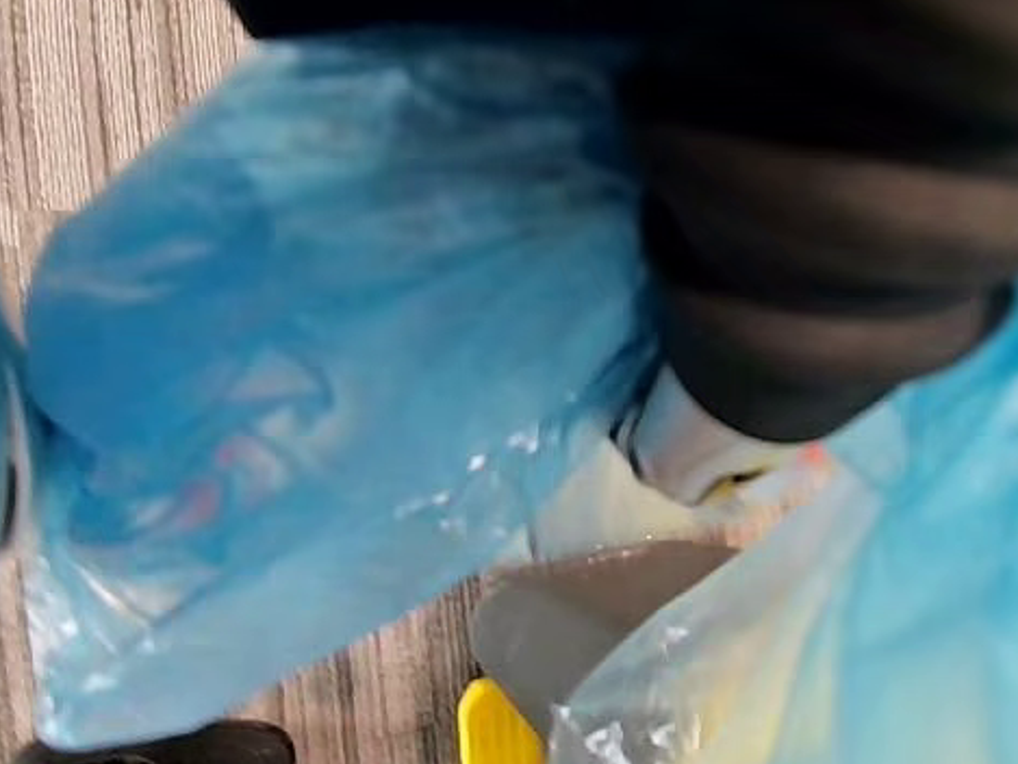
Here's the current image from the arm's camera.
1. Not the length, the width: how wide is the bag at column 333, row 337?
7.7 centimetres
